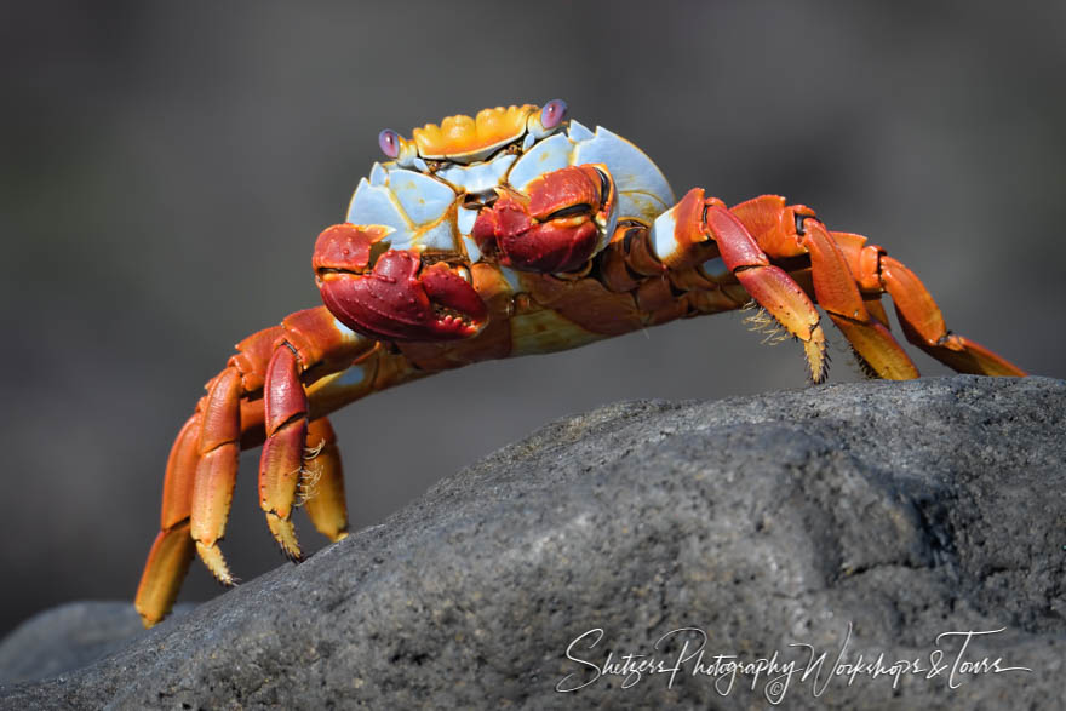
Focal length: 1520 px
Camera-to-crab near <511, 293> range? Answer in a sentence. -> The crab near <511, 293> is at a depth of 35.7cm.
